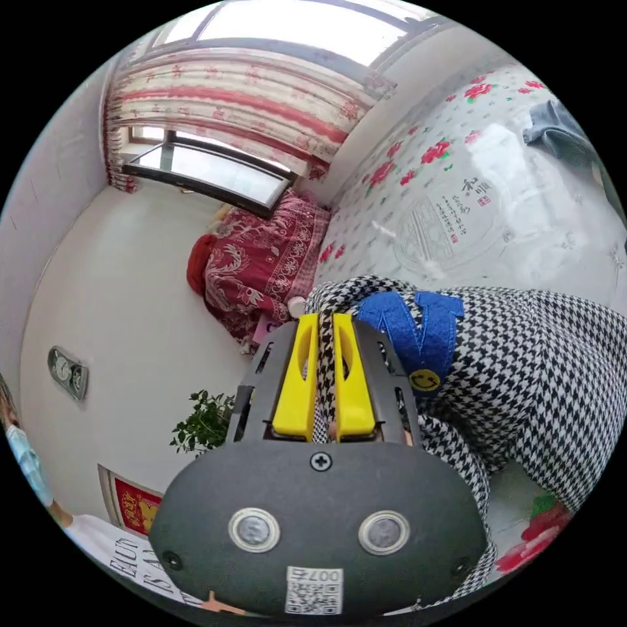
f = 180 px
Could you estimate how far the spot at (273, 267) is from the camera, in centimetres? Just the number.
114.1

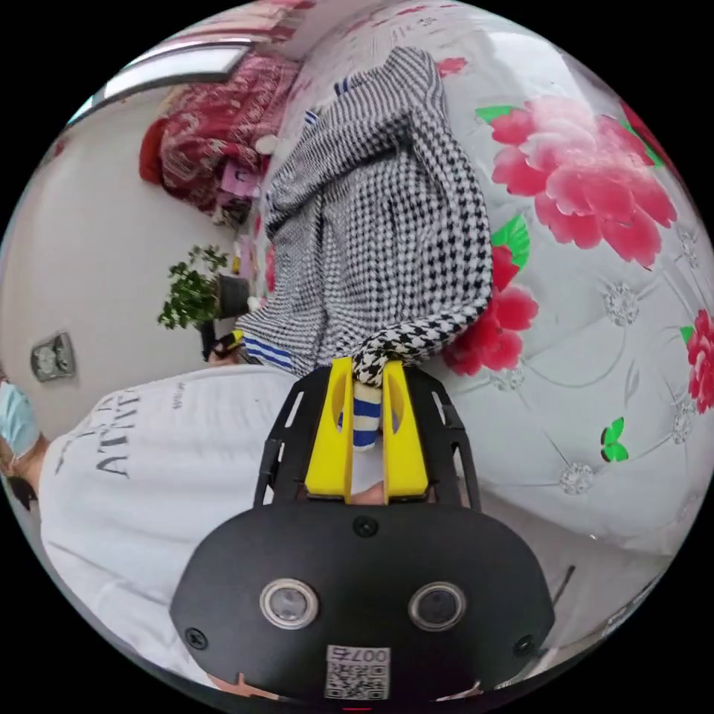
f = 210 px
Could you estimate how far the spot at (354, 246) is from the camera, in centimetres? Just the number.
26.3

